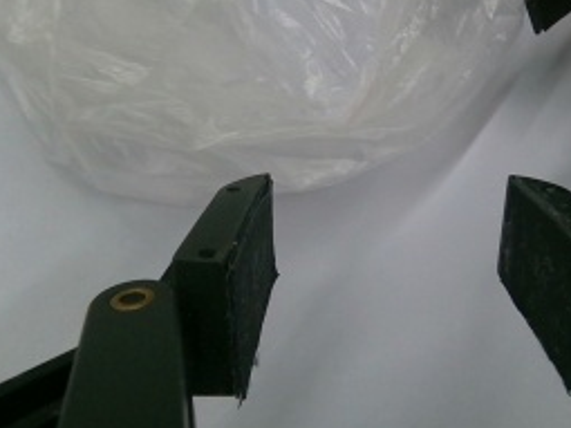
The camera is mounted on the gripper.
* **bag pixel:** (236, 52)
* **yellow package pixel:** Not found.
